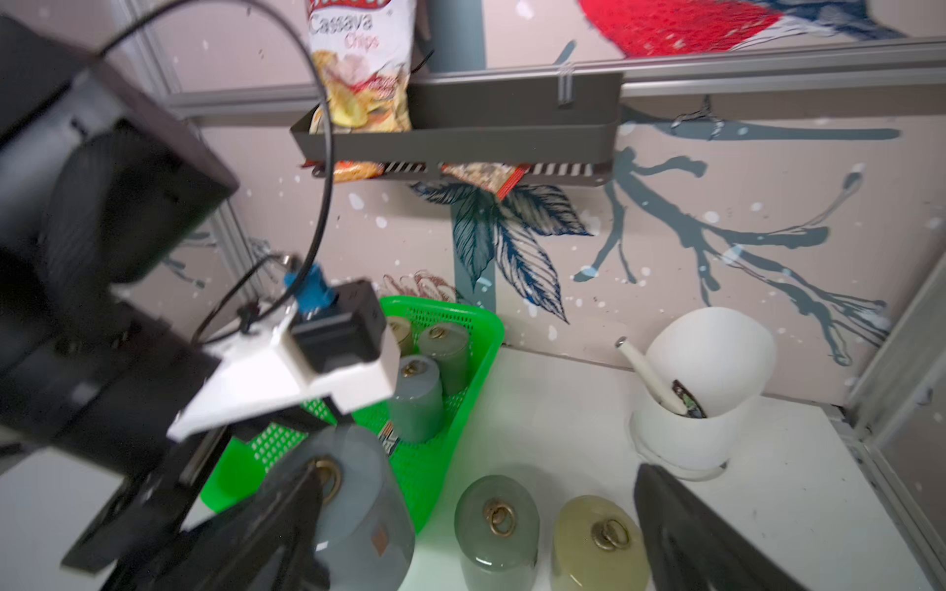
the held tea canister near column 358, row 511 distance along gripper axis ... 48 millimetres
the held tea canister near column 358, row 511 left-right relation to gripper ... left
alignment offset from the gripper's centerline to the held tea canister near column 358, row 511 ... 64 millimetres left; 92 millimetres down
